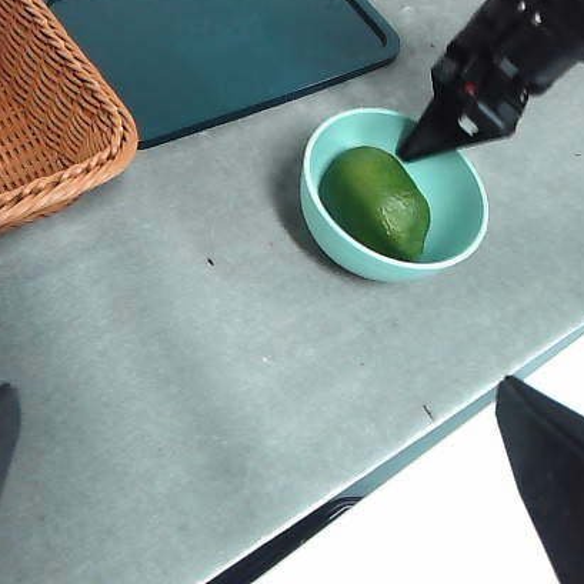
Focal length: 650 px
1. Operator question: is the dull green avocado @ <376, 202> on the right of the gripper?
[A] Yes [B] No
[A] Yes
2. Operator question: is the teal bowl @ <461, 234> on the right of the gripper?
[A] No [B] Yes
[B] Yes
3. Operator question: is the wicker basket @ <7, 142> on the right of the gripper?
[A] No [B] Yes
[A] No
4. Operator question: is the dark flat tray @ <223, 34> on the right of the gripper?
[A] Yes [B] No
[B] No
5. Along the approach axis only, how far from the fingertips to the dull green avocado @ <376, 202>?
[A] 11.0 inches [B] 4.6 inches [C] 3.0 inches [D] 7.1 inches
[A] 11.0 inches
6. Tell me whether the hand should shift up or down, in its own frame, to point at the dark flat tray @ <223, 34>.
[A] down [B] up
[B] up
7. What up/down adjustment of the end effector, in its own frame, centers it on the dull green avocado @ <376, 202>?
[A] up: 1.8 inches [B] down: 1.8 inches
[B] down: 1.8 inches
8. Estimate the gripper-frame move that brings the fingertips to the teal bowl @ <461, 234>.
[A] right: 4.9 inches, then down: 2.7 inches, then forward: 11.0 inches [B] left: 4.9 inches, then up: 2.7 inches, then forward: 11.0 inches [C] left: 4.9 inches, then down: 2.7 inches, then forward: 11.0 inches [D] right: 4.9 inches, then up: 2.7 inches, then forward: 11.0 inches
[A] right: 4.9 inches, then down: 2.7 inches, then forward: 11.0 inches
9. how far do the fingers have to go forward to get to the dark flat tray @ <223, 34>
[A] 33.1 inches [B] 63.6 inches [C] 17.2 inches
[C] 17.2 inches
